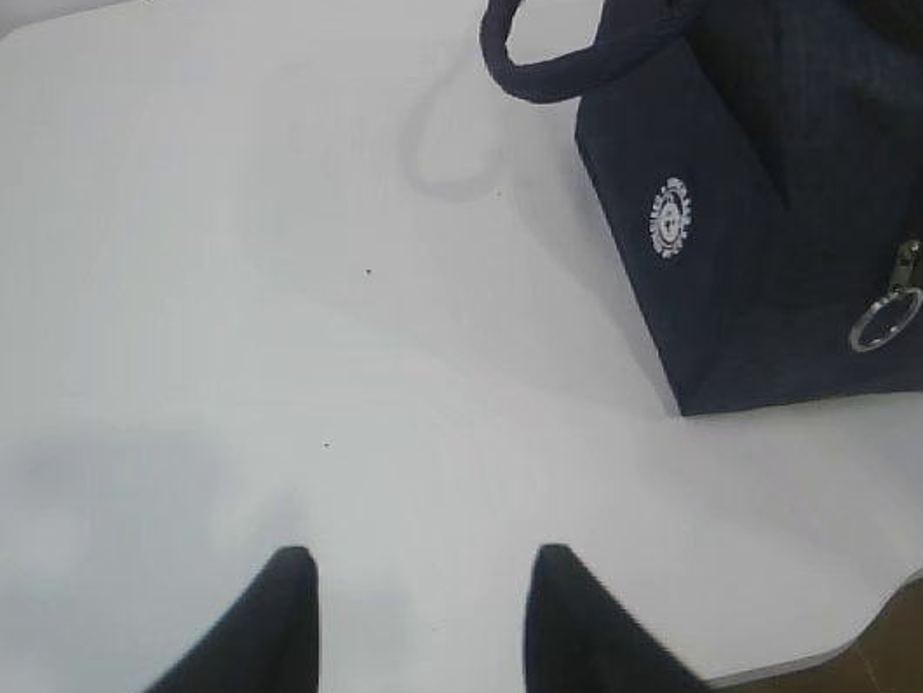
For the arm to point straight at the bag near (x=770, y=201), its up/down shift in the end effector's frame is 3 cm up.
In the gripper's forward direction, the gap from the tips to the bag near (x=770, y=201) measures 20 cm.
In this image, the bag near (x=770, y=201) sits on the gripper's right.
